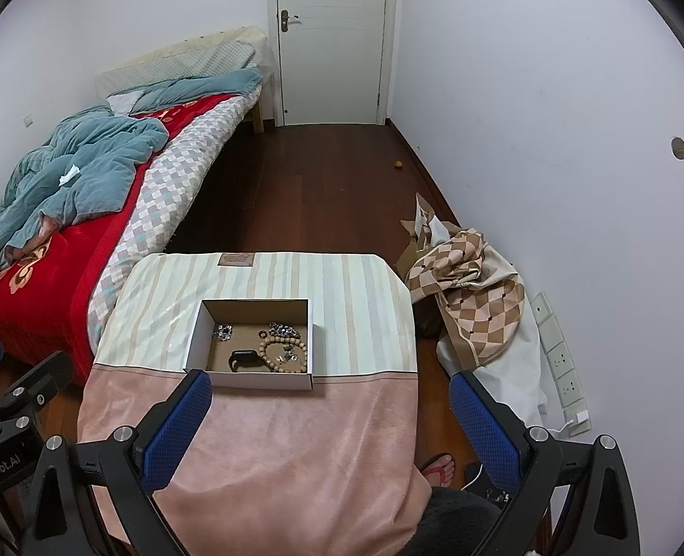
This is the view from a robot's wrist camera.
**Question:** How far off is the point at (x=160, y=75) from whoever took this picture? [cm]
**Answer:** approximately 146.0 cm

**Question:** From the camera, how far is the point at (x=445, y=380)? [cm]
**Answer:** approximately 86.5 cm

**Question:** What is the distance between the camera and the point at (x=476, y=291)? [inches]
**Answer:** approximately 32.3 in

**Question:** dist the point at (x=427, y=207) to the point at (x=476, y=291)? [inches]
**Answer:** approximately 15.6 in

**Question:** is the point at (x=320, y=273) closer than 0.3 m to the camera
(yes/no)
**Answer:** no

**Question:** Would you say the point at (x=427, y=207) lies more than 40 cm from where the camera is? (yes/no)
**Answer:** yes

